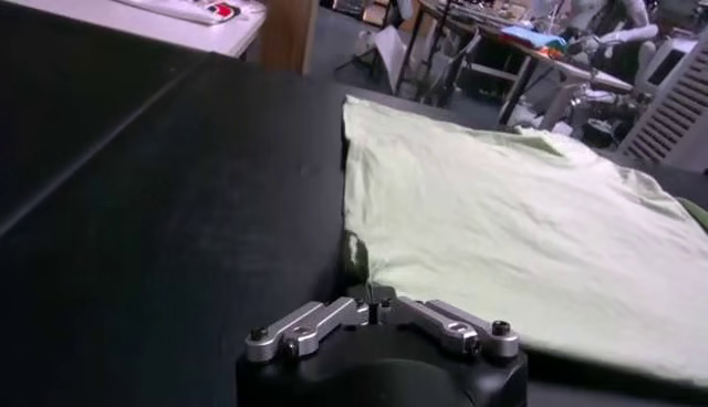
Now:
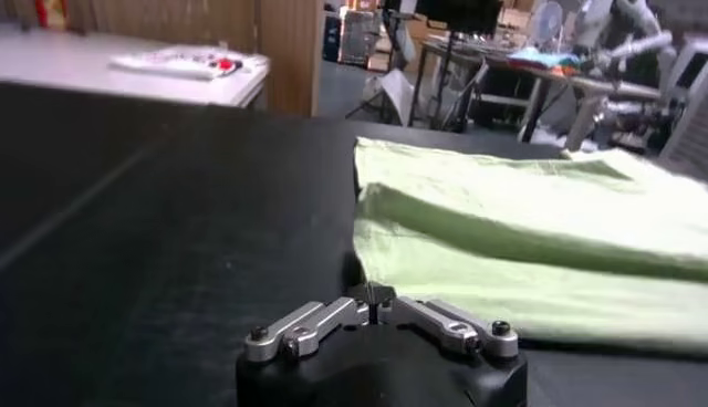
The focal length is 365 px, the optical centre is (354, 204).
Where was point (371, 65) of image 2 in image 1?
[366, 17]
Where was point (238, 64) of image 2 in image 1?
[236, 11]
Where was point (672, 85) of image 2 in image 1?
[645, 79]
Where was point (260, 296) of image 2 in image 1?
[261, 221]
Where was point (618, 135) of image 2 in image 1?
[593, 120]
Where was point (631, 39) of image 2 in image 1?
[620, 27]
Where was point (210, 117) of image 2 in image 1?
[213, 66]
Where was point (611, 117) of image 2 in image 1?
[586, 103]
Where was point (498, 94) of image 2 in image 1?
[488, 65]
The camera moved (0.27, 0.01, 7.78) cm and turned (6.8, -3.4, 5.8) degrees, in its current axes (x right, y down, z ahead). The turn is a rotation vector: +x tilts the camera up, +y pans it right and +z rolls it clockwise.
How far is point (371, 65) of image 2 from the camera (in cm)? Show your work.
Match in image 1: (366, 17)
Lens distortion: small
With the camera's turn undone = (366, 17) rotated by (-6.8, 3.4, -5.8) degrees = (371, 67)
Shift in y = 67 - 65 = 2 px, too small to triangulate
Estimated depth: about 576.5 cm
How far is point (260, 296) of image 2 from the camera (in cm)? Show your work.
Match in image 1: (261, 221)
Lens distortion: small
With the camera's turn undone = (261, 221) rotated by (-6.8, 3.4, -5.8) degrees = (287, 273)
Shift in x = 287 - 260 = 27 px
Pixels from centre = 287 - 354 = -67 px
Depth = (focal length * move right - pixels from centre * move ahead) / shift = (365 * 0.27 - (-67) * 7.78) / 27 = (98.55 - (-521.26)) / 27 = 619.81 / 27 = 23.0 cm
